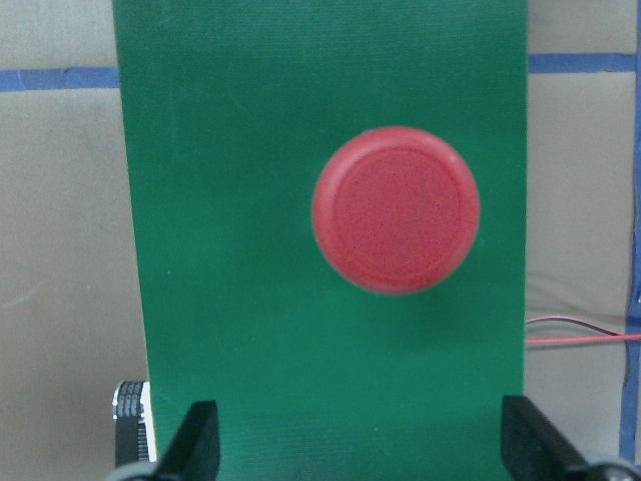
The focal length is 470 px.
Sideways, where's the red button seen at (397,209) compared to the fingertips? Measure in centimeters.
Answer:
right 1.3 cm
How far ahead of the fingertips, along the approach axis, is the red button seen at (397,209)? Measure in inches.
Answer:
approximately 0.2 in
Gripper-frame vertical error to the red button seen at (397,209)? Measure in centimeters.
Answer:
up 6.8 cm
